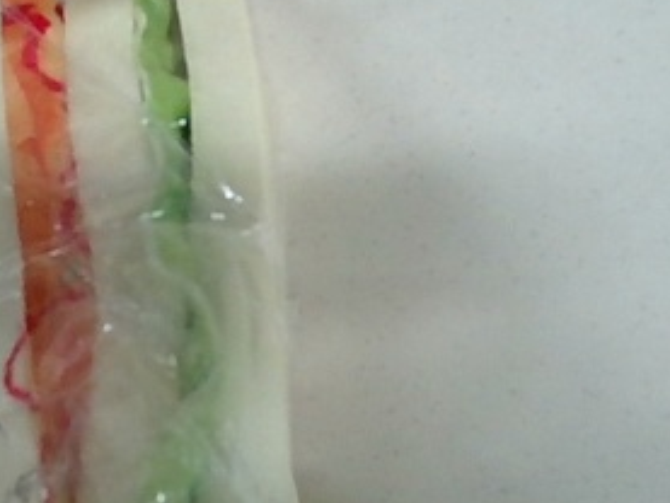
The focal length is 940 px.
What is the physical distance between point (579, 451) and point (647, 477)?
14 millimetres

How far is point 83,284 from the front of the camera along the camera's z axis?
0.393ft

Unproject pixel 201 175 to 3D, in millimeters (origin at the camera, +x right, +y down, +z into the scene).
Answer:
(-19, -11, 131)

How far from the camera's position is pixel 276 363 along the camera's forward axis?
0.127 metres

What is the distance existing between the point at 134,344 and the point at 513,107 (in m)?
0.091

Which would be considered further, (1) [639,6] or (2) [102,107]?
(1) [639,6]

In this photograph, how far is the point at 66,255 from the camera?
0.122 m

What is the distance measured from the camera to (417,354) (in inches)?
7.39

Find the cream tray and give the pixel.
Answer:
(617,54)

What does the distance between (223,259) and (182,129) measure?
0.073 ft

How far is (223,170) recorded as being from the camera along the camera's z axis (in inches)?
5.23

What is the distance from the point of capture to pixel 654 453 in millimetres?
192

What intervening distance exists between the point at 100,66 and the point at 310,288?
6.7 cm

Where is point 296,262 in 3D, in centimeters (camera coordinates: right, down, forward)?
(-0.8, 0.2, 18.3)

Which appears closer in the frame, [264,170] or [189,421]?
[189,421]

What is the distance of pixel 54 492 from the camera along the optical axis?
0.108m

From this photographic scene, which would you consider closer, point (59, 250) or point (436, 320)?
point (59, 250)

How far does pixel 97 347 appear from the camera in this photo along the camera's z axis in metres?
0.116
